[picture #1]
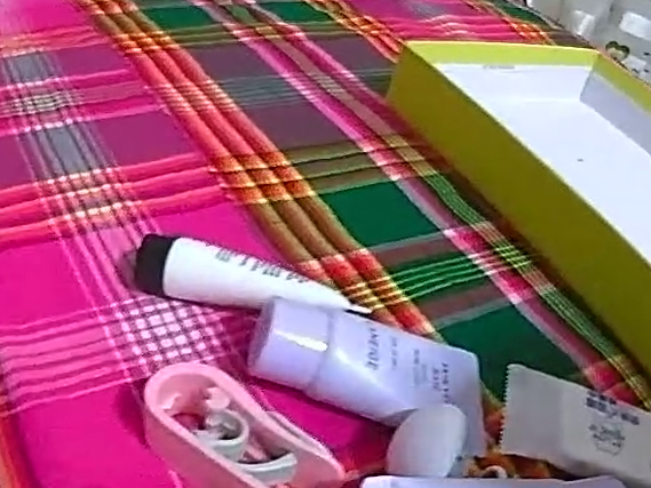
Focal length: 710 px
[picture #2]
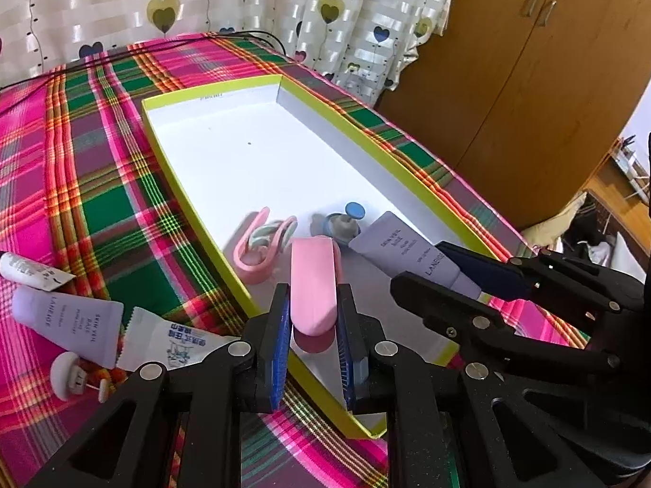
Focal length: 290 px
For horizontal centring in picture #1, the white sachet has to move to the left.
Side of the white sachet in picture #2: left.
